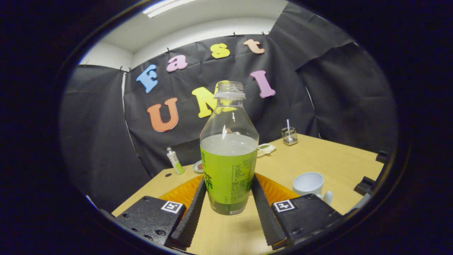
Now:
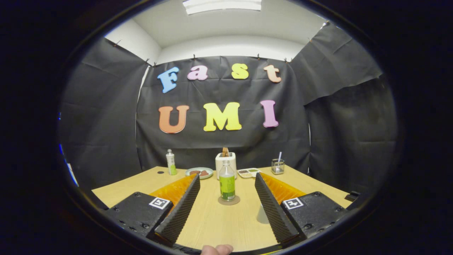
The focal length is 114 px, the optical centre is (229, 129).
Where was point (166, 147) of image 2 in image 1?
[166, 146]
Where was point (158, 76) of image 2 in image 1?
[137, 79]
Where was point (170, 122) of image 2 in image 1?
[162, 120]
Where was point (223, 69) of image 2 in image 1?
[202, 53]
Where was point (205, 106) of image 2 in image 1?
[194, 92]
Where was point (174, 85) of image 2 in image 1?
[155, 82]
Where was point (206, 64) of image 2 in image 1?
[183, 53]
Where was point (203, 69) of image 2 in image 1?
[181, 58]
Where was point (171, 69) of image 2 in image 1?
[148, 68]
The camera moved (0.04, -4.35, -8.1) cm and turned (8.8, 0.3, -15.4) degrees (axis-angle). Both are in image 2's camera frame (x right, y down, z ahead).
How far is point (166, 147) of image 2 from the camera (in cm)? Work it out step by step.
Match in image 1: (166, 146)
Lens distortion: too large to triangulate
Estimated depth ≈ 90.3 cm
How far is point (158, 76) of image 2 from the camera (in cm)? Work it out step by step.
Match in image 1: (137, 79)
Lens distortion: too large to triangulate
Estimated depth ≈ 95.2 cm
